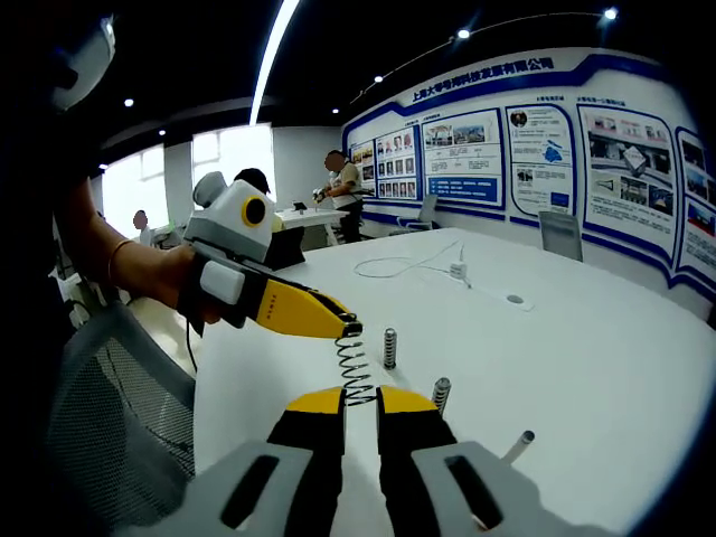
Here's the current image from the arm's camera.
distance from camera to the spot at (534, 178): 1.56m
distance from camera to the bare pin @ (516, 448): 0.12m
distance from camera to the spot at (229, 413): 0.21m
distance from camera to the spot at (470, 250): 0.82m
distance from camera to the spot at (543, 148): 1.37m
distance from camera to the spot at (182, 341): 1.60m
